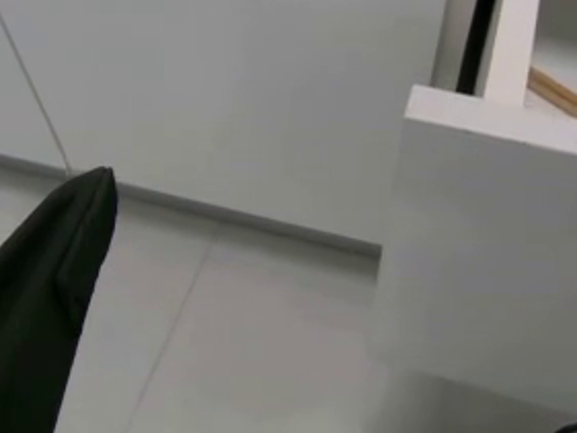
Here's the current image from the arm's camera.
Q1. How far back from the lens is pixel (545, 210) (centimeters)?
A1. Depth: 26.0 centimeters.

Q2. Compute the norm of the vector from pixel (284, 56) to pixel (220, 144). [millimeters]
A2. Around 149 millimeters, point to point.

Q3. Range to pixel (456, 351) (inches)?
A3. 14.6 inches or so.

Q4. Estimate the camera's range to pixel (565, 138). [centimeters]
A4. About 23.7 centimeters from the camera.

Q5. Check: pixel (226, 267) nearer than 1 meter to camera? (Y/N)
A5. Y

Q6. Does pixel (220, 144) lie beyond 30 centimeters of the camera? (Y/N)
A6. Y

